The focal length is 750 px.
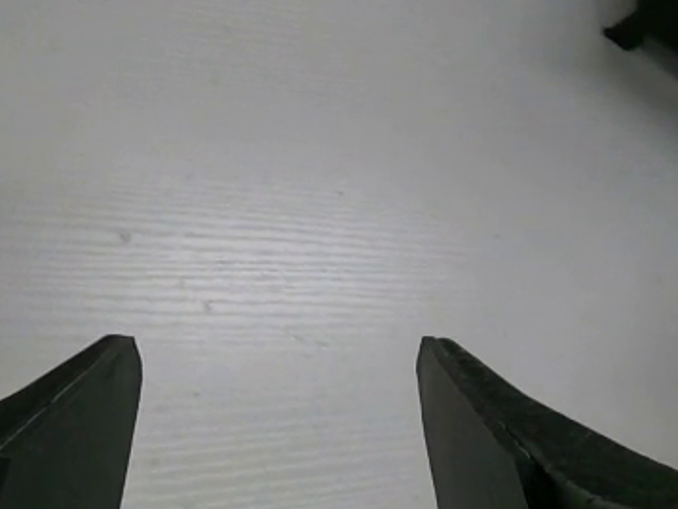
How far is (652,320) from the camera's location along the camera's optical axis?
0.381m

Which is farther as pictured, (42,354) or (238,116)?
(238,116)

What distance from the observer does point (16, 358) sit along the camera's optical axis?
25.1 centimetres

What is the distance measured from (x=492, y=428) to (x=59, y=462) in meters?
0.058

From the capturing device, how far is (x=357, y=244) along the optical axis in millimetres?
321

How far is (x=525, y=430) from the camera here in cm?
9.3

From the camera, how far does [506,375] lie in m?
0.335

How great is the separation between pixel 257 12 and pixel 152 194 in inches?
3.98

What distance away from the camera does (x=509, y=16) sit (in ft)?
1.296

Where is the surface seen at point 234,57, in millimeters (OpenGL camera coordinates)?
(-45, 84, -319)

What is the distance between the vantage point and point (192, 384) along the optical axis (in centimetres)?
27.5

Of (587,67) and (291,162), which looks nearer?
(291,162)

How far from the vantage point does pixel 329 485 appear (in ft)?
0.942

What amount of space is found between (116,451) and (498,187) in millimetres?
268

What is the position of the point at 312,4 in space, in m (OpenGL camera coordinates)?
(-0.012, 0.115, -0.344)

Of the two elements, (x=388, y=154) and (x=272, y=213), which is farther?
(x=388, y=154)

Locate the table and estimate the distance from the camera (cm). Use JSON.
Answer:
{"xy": [263, 90], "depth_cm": 32.1}

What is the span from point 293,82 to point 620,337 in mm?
200
